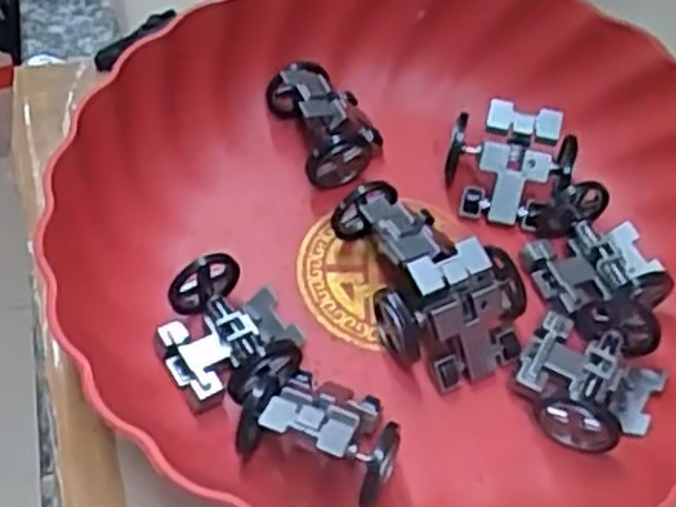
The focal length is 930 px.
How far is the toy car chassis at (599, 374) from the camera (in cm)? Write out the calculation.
Endpoints: (513, 372), (650, 422)
Physical size ≈ 4.9 cm
Size in the image = sqrt((650 - 513)^2 + (422 - 372)^2) = 146 px
Distance = focal length * physical size / size in the image = 930 * 4.9 / 146 = 31.2 cm
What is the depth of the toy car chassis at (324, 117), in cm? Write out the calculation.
Endpoints: (285, 66), (358, 177)
Physical size ≈ 5.3 cm
Size in the image = sqrt((358 - 285)^2 + (177 - 66)^2) = 133 px
Distance = focal length * physical size / size in the image = 930 * 5.3 / 133 = 37.1 cm
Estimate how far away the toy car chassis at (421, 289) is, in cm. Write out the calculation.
Endpoints: (384, 181), (470, 381)
Physical size ≈ 7.7 cm
Size in the image = sqrt((470 - 384)^2 + (381 - 181)^2) = 218 px
Distance = focal length * physical size / size in the image = 930 * 7.7 / 218 = 32.8 cm
